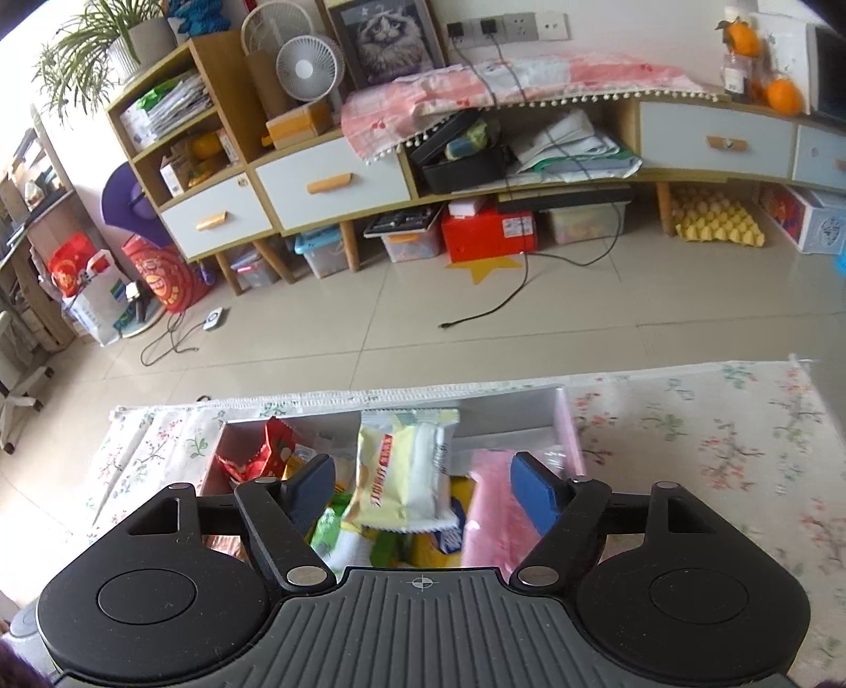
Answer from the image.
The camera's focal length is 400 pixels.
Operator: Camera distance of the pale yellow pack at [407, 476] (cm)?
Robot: 21.2cm
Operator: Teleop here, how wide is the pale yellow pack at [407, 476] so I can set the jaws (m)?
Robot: 0.053m
